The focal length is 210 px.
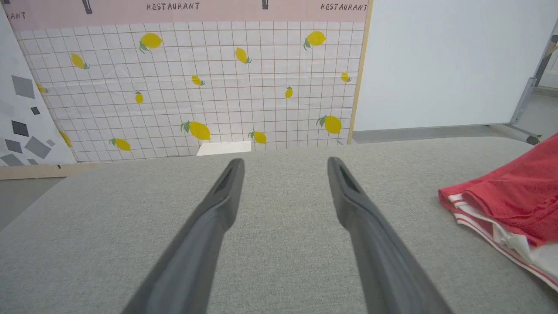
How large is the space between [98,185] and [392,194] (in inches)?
19.18

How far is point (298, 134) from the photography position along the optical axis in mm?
978

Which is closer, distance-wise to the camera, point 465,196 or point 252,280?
point 252,280

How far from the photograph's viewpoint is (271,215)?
284mm

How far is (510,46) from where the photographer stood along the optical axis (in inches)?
41.51

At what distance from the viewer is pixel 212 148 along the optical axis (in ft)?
3.009

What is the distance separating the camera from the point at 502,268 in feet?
0.694

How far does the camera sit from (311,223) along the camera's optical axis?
0.885 feet

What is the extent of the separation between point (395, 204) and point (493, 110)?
1519 millimetres

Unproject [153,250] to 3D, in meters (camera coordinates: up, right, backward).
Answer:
(-0.119, -0.145, -0.244)

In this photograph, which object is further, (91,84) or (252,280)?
(91,84)

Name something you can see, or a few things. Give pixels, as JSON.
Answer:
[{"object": "shirt", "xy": [515, 196]}]

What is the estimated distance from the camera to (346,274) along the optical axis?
21.4 cm

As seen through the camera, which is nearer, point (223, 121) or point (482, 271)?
point (482, 271)

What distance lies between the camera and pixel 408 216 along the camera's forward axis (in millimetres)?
275

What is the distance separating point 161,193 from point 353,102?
2.729ft

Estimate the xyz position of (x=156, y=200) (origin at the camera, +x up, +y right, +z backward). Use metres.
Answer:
(-0.077, -0.182, -0.317)

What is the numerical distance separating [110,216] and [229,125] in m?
0.660
